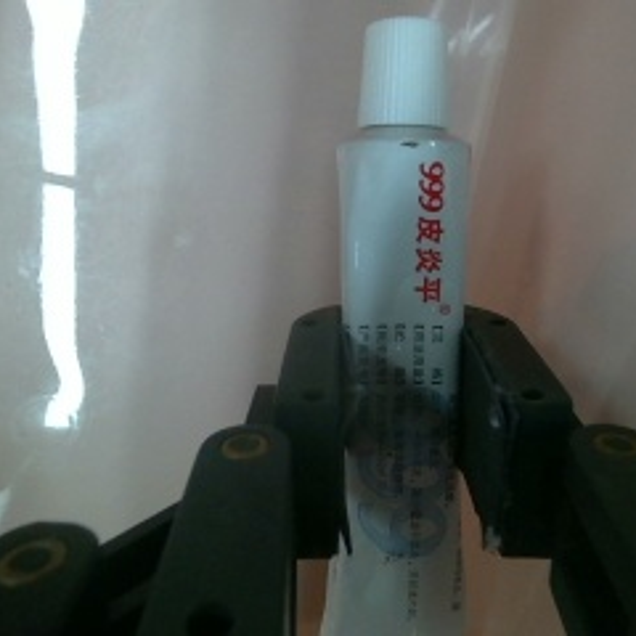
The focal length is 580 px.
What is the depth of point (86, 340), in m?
0.142
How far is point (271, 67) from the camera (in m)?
0.140
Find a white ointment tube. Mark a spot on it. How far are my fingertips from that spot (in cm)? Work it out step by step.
Where the fingertips would meet: at (393, 356), depth: about 11.4 cm
White ointment tube: at (398, 303), depth: about 9.1 cm
Ahead = object depth - fingertip depth = 9.1 - 11.4 = -2.3 cm
Right of the fingertips: about -0.1 cm
Down from the fingertips: about -1.0 cm
Distance = sqrt(ahead^2 + right^2 + down^2) = sqrt((-2.3)^2 + (-0.1)^2 + (-1.0)^2) = 2.5 cm
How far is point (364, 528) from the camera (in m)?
0.093
